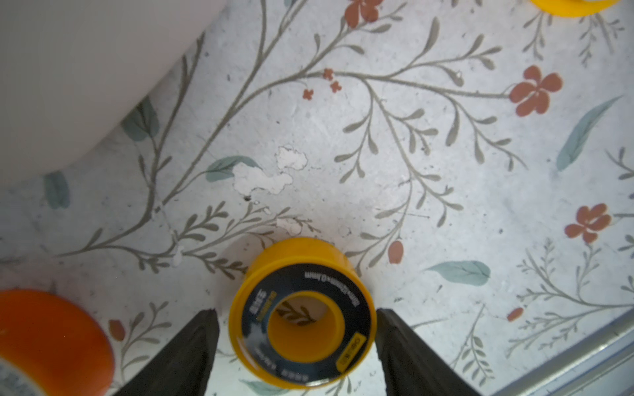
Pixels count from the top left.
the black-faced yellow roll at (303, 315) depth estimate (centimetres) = 10.2
